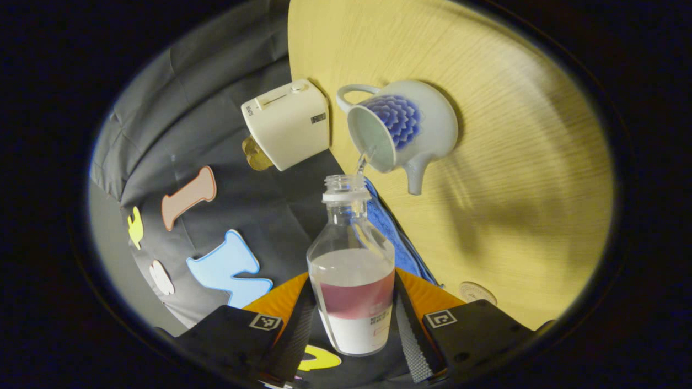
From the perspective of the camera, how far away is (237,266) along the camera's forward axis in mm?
403

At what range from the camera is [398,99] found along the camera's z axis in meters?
0.08

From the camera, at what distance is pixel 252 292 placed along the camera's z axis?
1.286 feet

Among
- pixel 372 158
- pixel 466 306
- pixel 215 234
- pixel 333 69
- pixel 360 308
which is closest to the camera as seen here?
pixel 466 306

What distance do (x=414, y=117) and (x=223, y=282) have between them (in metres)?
0.63

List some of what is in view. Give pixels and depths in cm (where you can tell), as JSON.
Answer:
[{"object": "blue cloth", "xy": [395, 232]}, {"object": "coaster", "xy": [477, 291], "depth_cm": 16.2}, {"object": "teapot", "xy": [403, 127], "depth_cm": 8.2}, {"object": "toaster", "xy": [287, 124], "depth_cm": 28.8}]

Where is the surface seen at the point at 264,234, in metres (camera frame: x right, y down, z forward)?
(-0.225, 0.125, 0.441)

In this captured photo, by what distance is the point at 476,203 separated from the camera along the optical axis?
123 millimetres

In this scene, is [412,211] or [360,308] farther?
[412,211]

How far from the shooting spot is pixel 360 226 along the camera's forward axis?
109 millimetres

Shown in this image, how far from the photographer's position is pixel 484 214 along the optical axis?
0.12 meters

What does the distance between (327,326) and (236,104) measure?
2.584ft

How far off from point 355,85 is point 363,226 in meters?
0.13

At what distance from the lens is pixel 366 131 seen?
0.12 metres

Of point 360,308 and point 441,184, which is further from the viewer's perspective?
point 441,184

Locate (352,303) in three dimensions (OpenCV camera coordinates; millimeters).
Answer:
(4, 77, 90)

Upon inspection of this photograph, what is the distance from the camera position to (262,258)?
425mm

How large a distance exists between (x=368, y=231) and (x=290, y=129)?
11.20 inches
